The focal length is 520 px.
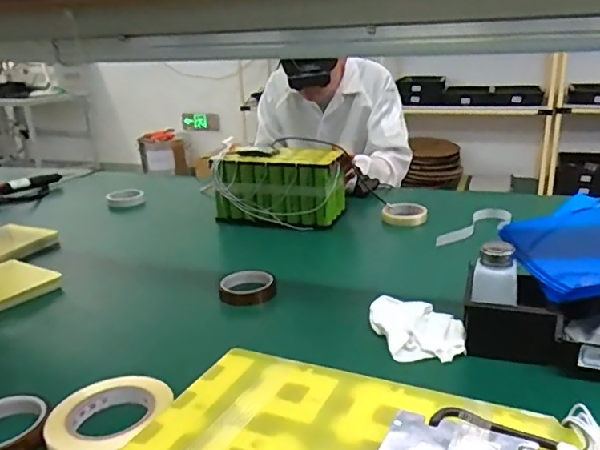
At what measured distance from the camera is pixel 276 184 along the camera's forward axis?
1.11 meters

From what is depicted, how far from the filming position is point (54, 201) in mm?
1458

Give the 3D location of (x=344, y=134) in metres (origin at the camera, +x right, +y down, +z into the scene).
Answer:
(0.123, -0.254, 1.454)

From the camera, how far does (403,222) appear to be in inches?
43.77

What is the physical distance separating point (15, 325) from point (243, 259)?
439mm

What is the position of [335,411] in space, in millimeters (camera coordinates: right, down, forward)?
(23, 122, 342)

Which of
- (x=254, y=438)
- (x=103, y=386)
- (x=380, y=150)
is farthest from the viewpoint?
(x=380, y=150)

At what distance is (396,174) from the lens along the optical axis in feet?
4.62

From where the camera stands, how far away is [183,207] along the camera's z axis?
1.40 meters

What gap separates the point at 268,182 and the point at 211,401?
0.78 metres

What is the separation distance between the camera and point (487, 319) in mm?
616

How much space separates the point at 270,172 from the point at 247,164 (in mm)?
74

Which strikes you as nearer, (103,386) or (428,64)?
(103,386)

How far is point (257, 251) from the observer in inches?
44.63

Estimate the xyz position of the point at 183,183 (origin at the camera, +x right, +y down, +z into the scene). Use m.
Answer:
(-0.303, -0.108, 1.390)

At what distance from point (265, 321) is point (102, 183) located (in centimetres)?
91.5

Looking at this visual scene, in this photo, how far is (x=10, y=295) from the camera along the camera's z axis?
34.51 inches

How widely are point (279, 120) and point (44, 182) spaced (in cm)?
68.2

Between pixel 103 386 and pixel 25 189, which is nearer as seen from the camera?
pixel 103 386

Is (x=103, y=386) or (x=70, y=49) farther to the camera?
(x=70, y=49)

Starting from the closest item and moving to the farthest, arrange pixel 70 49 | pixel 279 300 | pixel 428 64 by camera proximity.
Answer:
pixel 70 49
pixel 279 300
pixel 428 64

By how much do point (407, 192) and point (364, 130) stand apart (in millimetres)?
210

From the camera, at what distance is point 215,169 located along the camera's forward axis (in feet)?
3.79
